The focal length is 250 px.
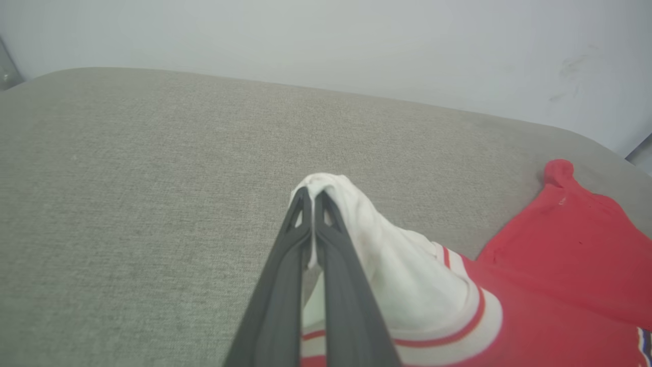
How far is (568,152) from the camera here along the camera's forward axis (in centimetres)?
39.7

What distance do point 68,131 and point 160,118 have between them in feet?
0.266

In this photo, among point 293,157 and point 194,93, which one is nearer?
point 293,157

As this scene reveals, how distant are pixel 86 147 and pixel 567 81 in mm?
1029

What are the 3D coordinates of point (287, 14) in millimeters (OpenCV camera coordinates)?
(-78, -339, 517)

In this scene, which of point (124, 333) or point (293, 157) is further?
point (293, 157)

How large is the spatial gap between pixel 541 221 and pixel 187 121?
382mm

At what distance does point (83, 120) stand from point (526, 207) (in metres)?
0.465

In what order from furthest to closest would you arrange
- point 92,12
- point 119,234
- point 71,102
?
point 92,12 → point 71,102 → point 119,234

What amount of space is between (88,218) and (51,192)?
0.045 m

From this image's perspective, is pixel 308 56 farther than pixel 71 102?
Yes

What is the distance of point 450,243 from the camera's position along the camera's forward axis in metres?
0.203

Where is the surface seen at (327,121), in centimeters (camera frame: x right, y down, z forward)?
(0.4, -7.0, 32.1)

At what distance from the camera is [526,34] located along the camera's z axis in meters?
0.579

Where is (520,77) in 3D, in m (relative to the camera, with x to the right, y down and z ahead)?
(0.525, -0.262, 0.648)

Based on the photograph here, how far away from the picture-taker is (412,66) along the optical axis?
0.607 m

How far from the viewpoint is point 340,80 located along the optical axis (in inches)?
24.15

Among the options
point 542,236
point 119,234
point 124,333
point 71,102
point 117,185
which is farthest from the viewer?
point 71,102

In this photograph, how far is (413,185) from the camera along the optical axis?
248 mm

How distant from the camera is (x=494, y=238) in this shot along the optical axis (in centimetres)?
21.2

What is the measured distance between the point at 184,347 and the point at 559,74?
3.150 ft

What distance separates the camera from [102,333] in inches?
4.88

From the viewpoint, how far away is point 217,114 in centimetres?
29.0
